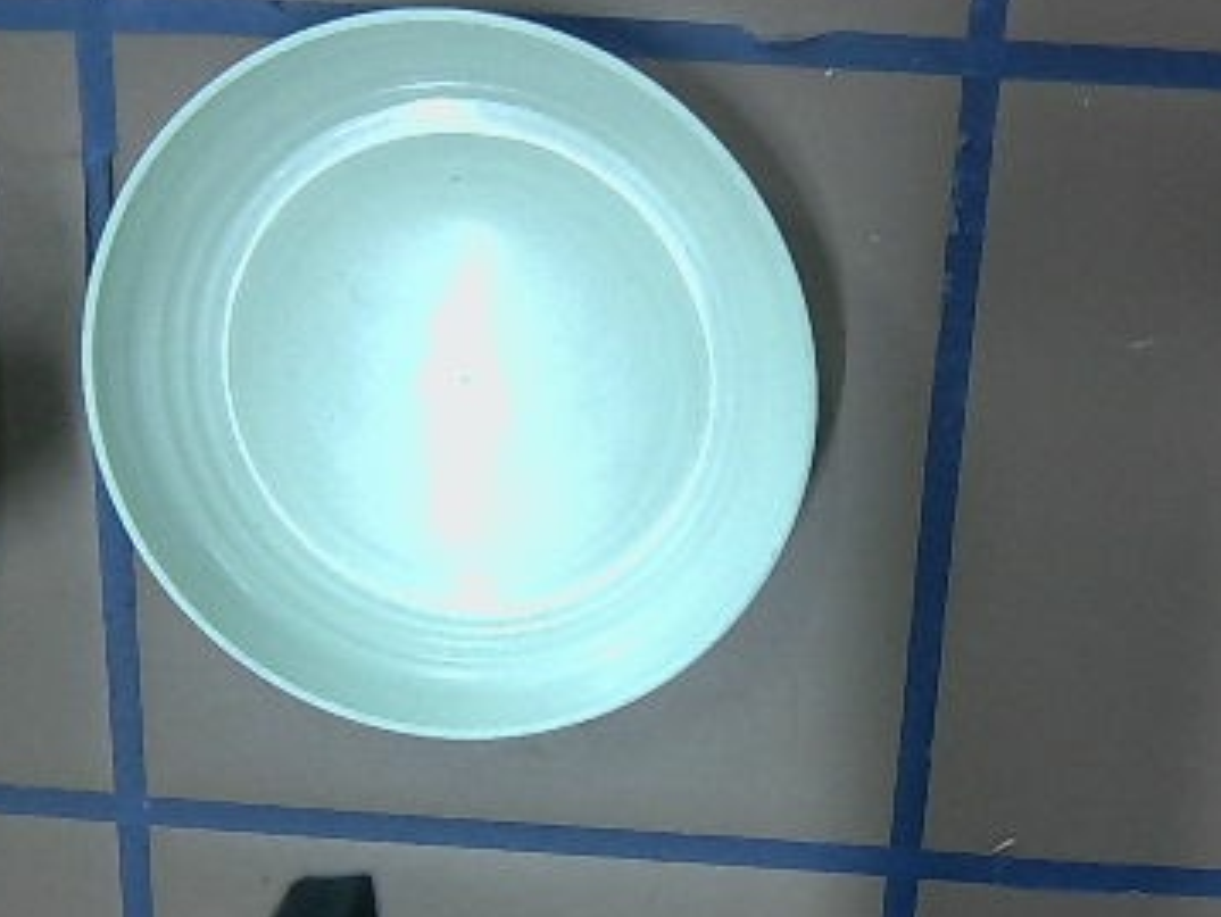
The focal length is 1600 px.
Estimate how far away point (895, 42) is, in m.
0.422
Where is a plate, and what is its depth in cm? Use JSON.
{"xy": [448, 349], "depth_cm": 44.6}
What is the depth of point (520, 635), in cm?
46.5
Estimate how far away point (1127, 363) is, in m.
0.443
